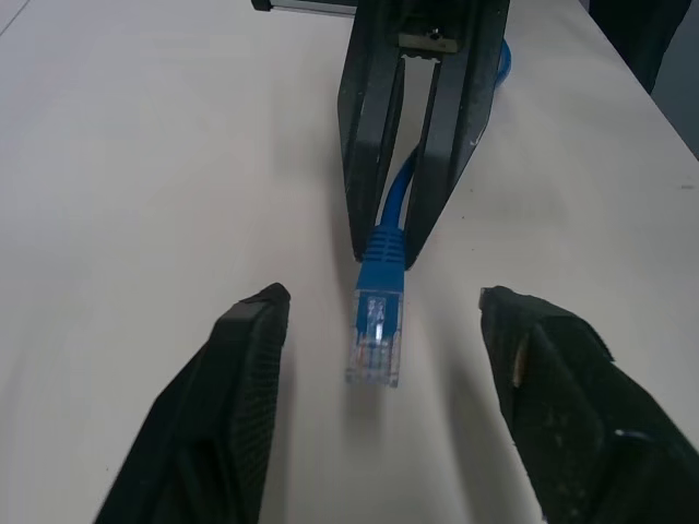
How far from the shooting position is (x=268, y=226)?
0.174 m

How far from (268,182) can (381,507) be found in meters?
0.132

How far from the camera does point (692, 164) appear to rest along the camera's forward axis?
17.1cm

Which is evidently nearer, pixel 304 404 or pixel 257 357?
pixel 257 357

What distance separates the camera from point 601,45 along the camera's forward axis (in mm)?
224

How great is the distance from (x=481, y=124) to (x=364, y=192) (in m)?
0.031

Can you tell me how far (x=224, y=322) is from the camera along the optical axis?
0.261ft

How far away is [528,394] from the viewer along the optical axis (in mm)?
77

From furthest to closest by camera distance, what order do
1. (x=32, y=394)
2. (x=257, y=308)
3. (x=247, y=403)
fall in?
(x=32, y=394)
(x=257, y=308)
(x=247, y=403)

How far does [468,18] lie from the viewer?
0.099 m

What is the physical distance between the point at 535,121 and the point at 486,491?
0.157m

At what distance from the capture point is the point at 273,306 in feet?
0.315

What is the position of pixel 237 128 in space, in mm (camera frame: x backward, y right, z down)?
(-210, -55, -67)

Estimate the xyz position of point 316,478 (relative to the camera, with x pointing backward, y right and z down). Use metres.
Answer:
(-0.121, -0.010, 0.061)

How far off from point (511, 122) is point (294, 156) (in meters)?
0.100

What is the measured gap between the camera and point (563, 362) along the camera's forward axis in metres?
0.067

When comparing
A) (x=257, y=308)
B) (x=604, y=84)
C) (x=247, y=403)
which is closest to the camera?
(x=247, y=403)

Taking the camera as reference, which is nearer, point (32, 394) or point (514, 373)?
point (514, 373)

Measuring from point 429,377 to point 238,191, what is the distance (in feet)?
0.369

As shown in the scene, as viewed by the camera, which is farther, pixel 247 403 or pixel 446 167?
pixel 446 167

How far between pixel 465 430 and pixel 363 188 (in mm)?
75

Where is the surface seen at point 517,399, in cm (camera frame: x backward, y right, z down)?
(-8.1, 3.2, 2.6)

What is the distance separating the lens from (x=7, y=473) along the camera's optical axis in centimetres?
13.2
